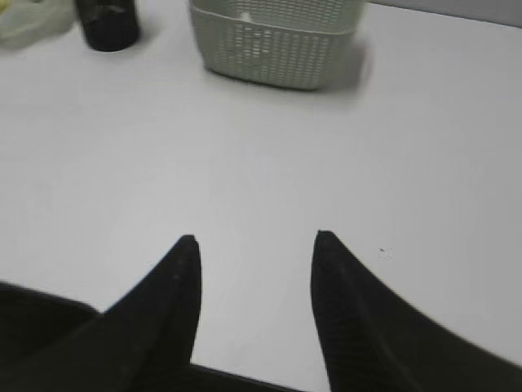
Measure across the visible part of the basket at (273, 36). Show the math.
Physical size ≈ 17.5 cm
Edge pixels: (197, 45), (350, 45)
Size in pixels = 350 - 197 = 153 px
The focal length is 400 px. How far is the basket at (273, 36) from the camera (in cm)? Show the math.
Depth = focal length × physical size / size in pixels = 400 × 17.5 / 153 = 45.8 cm
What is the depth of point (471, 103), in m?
0.50
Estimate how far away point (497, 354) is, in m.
0.32
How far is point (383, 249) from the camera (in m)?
0.37
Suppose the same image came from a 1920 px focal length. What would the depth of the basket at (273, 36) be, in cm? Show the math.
Depth = focal length × physical size / size in pixels = 1920 × 17.5 / 153 = 219.6 cm
